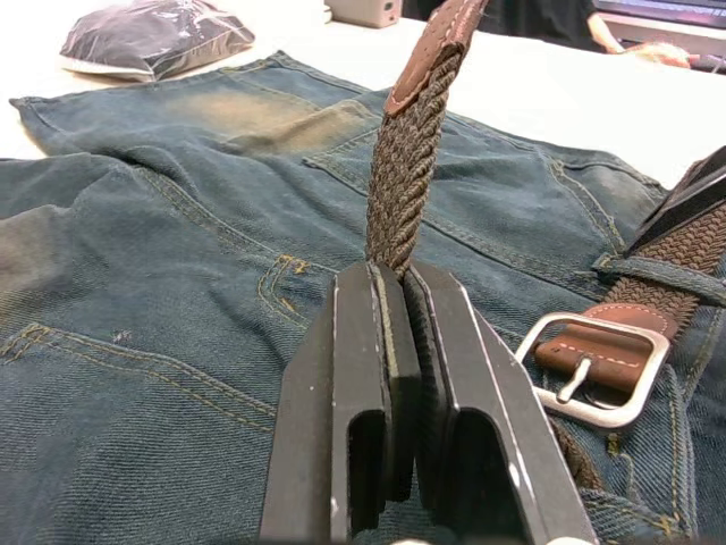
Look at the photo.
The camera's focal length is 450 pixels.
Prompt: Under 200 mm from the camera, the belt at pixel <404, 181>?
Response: yes

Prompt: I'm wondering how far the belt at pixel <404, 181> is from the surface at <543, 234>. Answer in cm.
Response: approx. 19.6 cm

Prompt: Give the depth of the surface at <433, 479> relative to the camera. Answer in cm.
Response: approx. 6.3 cm

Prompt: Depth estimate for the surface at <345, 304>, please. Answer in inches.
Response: approx. 2.9 in

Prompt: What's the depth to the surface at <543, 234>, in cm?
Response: approx. 26.5 cm

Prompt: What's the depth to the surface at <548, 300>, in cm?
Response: approx. 21.3 cm

